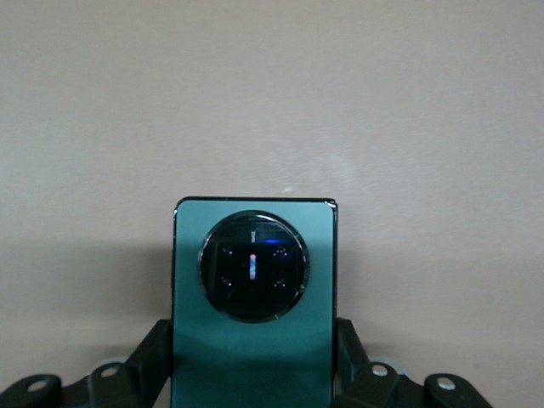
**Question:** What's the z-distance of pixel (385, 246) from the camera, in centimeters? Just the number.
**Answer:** 15.3

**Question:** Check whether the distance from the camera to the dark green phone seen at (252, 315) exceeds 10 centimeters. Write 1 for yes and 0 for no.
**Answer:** 1

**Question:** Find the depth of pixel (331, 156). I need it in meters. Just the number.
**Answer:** 0.155

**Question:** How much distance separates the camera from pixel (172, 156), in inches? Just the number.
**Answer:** 6.0

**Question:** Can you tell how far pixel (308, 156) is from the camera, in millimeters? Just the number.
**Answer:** 154

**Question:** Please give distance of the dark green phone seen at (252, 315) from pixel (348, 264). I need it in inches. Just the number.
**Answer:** 2.0

